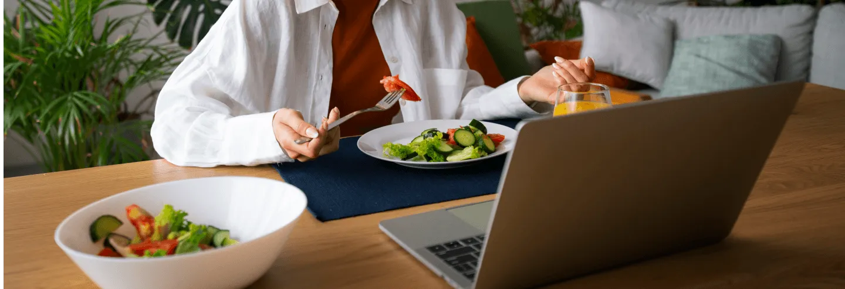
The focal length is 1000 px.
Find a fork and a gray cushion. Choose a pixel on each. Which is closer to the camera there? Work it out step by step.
Fork: at (376, 108), depth: about 163.7 cm
Gray cushion: at (722, 63), depth: about 349.2 cm
Compare the depths: 163.7 < 349.2
Answer: fork
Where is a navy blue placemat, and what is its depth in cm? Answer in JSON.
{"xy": [383, 182], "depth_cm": 150.8}
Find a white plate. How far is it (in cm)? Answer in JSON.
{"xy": [418, 128], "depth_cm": 179.7}
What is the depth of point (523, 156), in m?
1.020
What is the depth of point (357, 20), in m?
2.129
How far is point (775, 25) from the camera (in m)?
3.638
